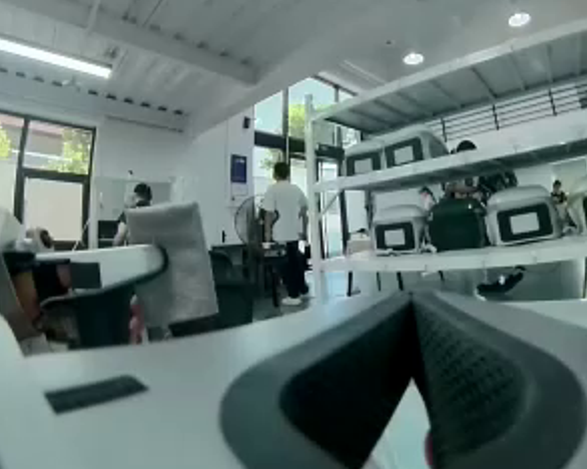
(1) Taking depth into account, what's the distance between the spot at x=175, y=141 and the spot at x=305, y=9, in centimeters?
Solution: 308.0cm.
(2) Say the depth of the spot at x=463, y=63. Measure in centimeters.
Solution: 99.0cm.
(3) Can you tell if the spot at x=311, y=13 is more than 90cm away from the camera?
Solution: Yes.
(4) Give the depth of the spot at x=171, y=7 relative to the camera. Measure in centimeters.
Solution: 213.9cm.
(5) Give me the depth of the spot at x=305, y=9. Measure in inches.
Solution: 83.0in.
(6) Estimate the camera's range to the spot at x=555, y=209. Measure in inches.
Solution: 38.0in.
